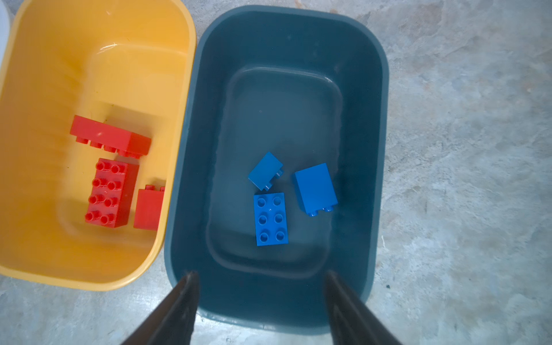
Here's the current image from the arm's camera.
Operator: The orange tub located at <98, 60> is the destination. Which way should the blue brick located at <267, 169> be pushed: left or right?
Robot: left
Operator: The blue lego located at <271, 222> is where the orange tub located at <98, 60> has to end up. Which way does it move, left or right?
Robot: right
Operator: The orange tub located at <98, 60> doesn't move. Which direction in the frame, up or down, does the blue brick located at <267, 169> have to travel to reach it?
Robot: up
